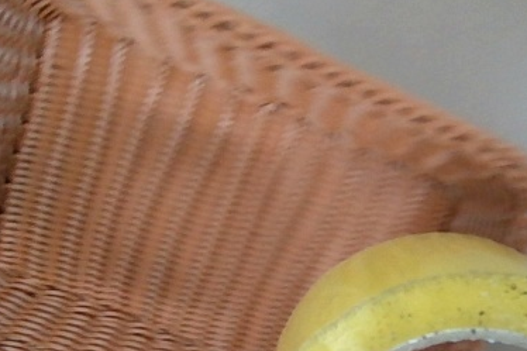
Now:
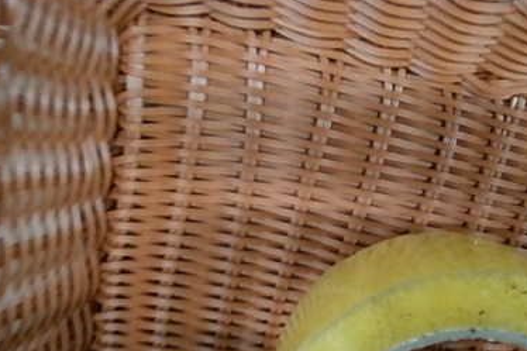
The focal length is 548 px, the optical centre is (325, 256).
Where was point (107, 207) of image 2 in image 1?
[24, 121]
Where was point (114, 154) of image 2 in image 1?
[33, 91]
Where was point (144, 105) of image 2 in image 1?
[54, 66]
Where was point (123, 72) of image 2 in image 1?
[43, 47]
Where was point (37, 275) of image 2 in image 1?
out of view
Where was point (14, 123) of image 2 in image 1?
out of view
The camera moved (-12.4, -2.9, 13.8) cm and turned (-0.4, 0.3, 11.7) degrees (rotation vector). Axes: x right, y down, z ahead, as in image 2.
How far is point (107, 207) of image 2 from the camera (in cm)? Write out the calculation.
Match in image 1: (24, 121)
Lens distortion: small
Corrected for the turn = (24, 121) rotated by (0.4, -0.3, -11.7) degrees = (-2, 181)
Parallax in x = -2 - 107 = -109 px
Pixels from centre = -2 - 325 = -327 px
Depth = (focal length * move right - pixels from centre * move ahead) / parallax = (548 * (-12.4) - (-327) * 13.8) / (-109) = (-6795.2 - (-4512.6)) / (-109) = -2282.6 / (-109) = 20.9 cm
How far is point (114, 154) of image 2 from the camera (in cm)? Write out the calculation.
Match in image 1: (33, 91)
Lens distortion: small
Corrected for the turn = (33, 91) rotated by (0.4, -0.3, -11.7) degrees = (1, 150)
Parallax in x = 1 - 114 = -113 px
Pixels from centre = 1 - 325 = -324 px
Depth = (focal length * move right - pixels from centre * move ahead) / parallax = (548 * (-12.4) - (-324) * 13.8) / (-113) = (-6795.2 - (-4471.2)) / (-113) = -2324 / (-113) = 20.6 cm
